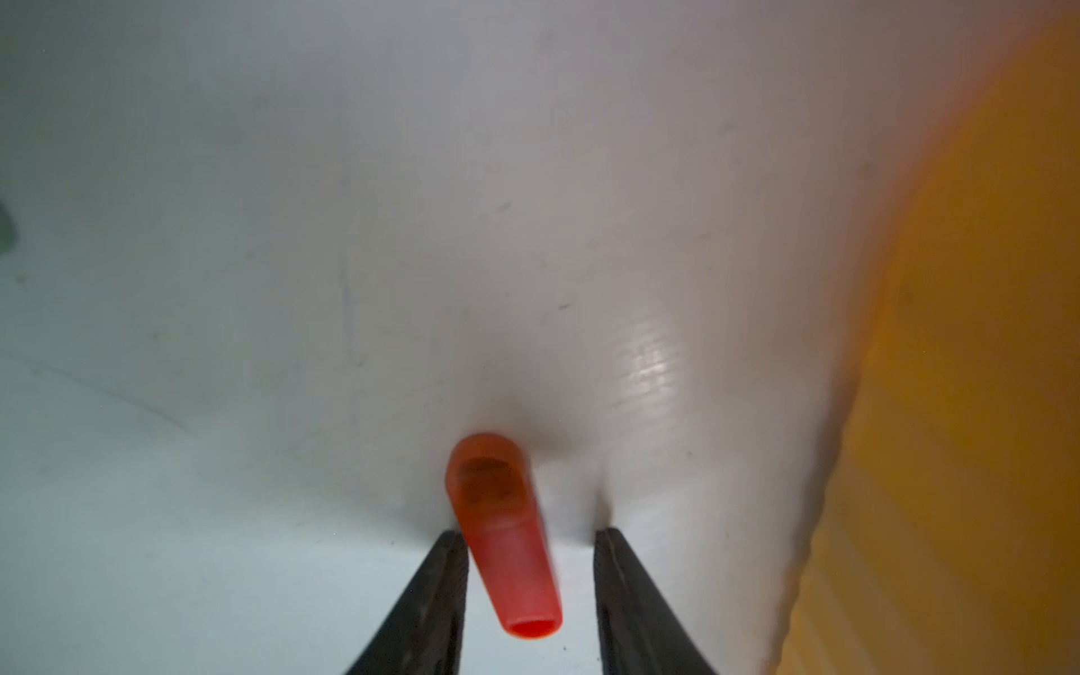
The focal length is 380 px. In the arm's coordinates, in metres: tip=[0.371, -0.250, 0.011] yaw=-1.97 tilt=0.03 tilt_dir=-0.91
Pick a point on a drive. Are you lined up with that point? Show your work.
Drive: pixel (502, 536)
Going straight down, the gripper lands at: (536, 548)
Gap right in the image ≈ -0.008 m
Gap up in the image ≈ 0.012 m
Image right, in the arm's axes = (cos(yaw), sin(yaw)) = (cos(-1.97), sin(-1.97)) = (-0.389, -0.921)
Image up, in the arm's axes = (-sin(yaw), cos(yaw)) = (0.921, -0.389)
Move = gap right * image right + gap up * image up = -0.008 * (-0.389, -0.921) + 0.012 * (0.921, -0.389) = (0.014, 0.003) m
New position = tip + move = (0.371, -0.250) + (0.014, 0.003) = (0.385, -0.247) m
Distance to move = sqrt(0.014^2 + 0.003^2) = 0.014 m
Lined up (within 0.02 m)? 0.014 < 0.02, so yes
